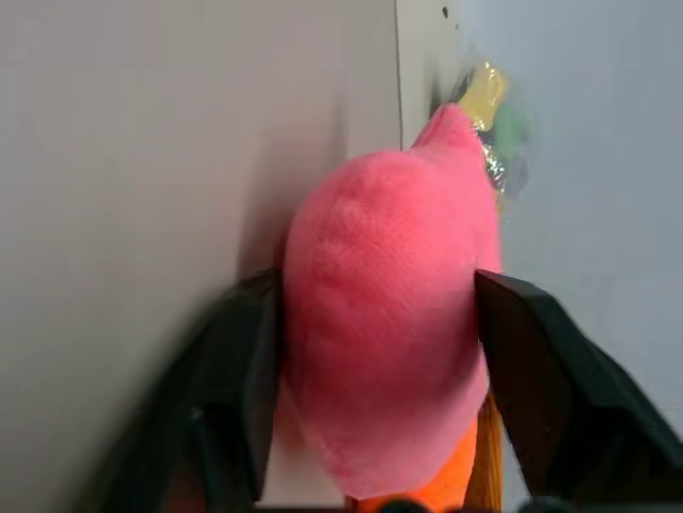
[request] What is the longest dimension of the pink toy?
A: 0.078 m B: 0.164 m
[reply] A
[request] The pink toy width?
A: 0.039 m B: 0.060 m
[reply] A
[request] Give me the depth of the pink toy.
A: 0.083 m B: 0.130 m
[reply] A
